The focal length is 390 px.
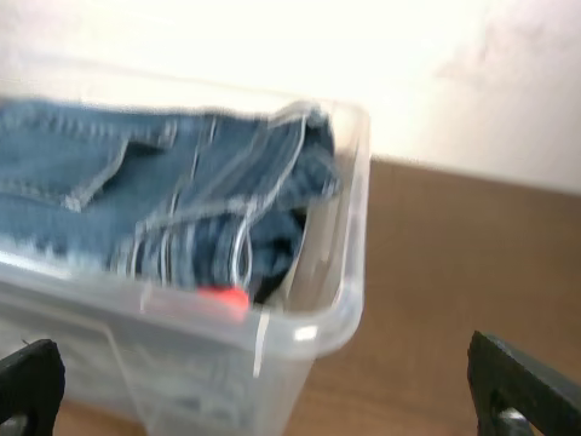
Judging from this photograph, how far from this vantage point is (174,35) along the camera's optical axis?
544mm

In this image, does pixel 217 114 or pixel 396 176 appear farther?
pixel 396 176

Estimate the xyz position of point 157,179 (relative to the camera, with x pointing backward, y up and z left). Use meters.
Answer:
(-0.245, 0.025, 0.085)

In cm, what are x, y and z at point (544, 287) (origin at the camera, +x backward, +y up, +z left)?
(-39.5, -6.6, -23.8)

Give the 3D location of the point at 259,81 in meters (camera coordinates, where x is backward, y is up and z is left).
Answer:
(-0.561, 0.196, 0.045)

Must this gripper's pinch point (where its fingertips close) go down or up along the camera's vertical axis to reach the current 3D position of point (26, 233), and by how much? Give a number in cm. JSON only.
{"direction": "up", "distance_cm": 2.7}

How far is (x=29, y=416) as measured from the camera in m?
0.08

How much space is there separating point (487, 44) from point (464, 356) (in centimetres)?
38.8

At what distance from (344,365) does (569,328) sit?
0.682ft

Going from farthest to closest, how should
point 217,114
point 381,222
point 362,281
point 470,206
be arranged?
1. point 470,206
2. point 381,222
3. point 217,114
4. point 362,281

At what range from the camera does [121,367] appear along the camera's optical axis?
7.12 inches

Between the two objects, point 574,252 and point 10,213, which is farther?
point 574,252

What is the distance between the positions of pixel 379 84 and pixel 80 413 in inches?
19.71

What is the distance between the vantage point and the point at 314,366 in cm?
28.0

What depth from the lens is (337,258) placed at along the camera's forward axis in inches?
7.06

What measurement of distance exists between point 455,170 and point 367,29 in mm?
234

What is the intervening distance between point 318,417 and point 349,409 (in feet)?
0.07

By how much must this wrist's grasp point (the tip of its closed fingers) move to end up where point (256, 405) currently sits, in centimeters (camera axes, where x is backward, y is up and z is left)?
(-8.2, -5.0, 0.6)

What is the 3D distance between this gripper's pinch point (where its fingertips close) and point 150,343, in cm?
9.0

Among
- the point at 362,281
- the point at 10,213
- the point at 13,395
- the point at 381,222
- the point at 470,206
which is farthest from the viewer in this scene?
the point at 470,206

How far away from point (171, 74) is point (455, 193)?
43.5 cm

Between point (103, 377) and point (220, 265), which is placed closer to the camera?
point (220, 265)

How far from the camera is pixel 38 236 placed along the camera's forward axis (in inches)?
6.81

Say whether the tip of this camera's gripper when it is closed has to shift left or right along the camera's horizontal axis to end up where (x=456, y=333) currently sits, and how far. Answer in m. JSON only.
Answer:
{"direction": "right", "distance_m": 0.142}

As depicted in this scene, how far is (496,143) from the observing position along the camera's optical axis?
56.2 centimetres

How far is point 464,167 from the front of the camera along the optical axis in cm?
58.6

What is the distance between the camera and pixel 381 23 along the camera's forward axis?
0.51 meters
